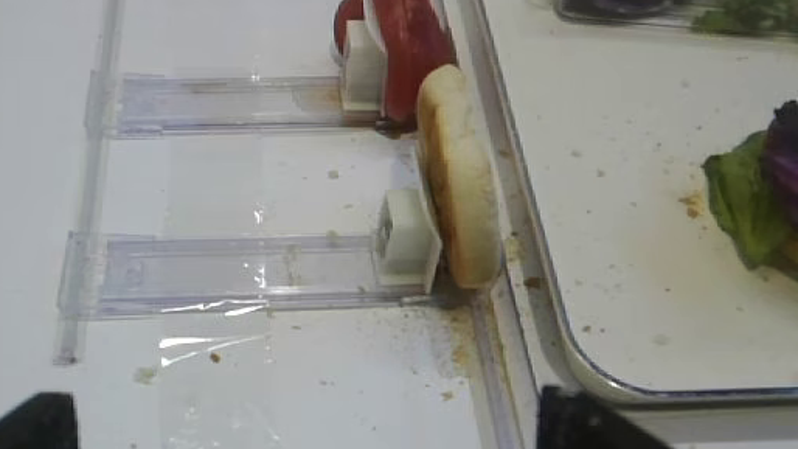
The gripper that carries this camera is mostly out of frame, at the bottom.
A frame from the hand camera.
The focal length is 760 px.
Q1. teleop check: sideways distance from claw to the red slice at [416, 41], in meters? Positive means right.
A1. 0.052

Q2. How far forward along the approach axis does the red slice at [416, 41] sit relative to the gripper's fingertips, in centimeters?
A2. 24.5

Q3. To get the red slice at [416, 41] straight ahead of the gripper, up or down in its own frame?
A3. up

